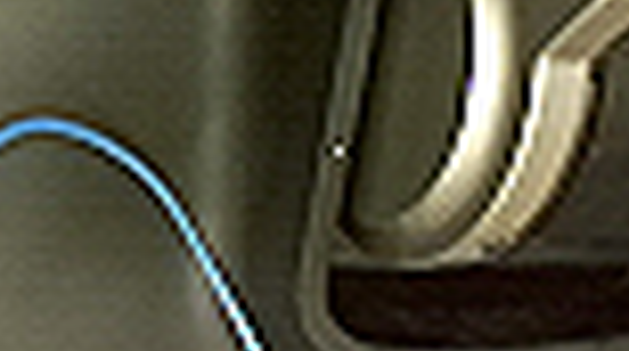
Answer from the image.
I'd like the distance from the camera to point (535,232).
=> About 22.4 centimeters from the camera.
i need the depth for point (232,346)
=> 28.8 centimeters or so.
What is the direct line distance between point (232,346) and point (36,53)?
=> roughly 13.6 centimeters
